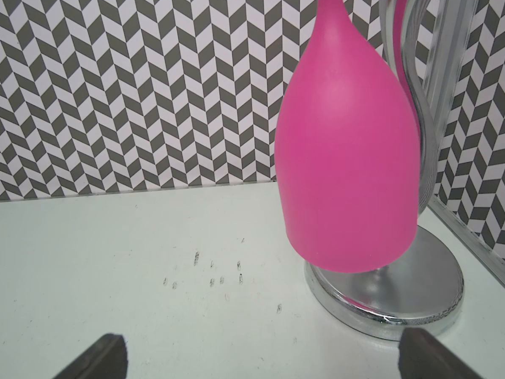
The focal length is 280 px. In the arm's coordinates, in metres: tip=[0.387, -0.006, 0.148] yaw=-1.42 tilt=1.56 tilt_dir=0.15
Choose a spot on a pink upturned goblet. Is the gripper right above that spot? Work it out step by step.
Pink upturned goblet: at (345, 155)
Where the gripper would land: below the picture
Offset right in the picture ≈ 0.049 m
Offset up in the picture ≈ 0.061 m
Picture right, in the arm's axes = (cos(yaw), sin(yaw)) = (cos(-1.42), sin(-1.42)) = (0.150, -0.989)
Picture up, in the arm's axes = (-sin(yaw), cos(yaw)) = (0.989, 0.150)
Move = offset right · picture right + offset up · picture up = 0.049 · (0.150, -0.989) + 0.061 · (0.989, 0.150) = (0.068, -0.039) m
Target = tip + move = (0.387, -0.006) + (0.068, -0.039) = (0.455, -0.045) m
Distance to move = √(0.068² + (-0.039)²) = 0.078 m
Lined up (within 0.02 m)? 0.078 ≥ 0.02, so no
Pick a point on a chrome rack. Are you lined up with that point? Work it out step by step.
Chrome rack: at (385, 298)
Where the gripper would land: below the picture
Offset right in the picture ≈ 0.116 m
Offset up in the picture ≈ 0.117 m
Picture right, in the arm's axes = (cos(yaw), sin(yaw)) = (cos(-1.42), sin(-1.42)) = (0.150, -0.989)
Picture up, in the arm's axes = (-sin(yaw), cos(yaw)) = (0.989, 0.150)
Move = offset right · picture right + offset up · picture up = 0.116 · (0.150, -0.989) + 0.117 · (0.989, 0.150) = (0.133, -0.097) m
Target = tip + move = (0.387, -0.006) + (0.133, -0.097) = (0.520, -0.103) m
Distance to move = √(0.133² + (-0.097)²) = 0.165 m
Lined up (within 0.02 m)? 0.165 ≥ 0.02, so no
